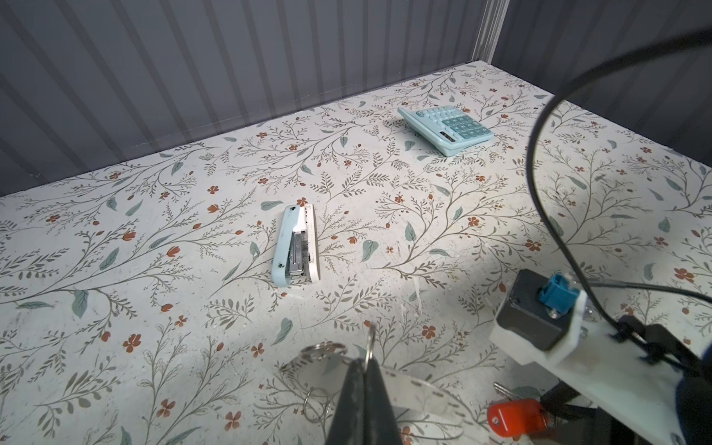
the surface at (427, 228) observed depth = 35.3 cm.
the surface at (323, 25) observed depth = 51.5 cm.
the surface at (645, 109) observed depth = 49.5 cm.
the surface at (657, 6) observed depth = 44.0 cm.
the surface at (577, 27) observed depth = 54.3 cm.
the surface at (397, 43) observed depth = 60.9 cm.
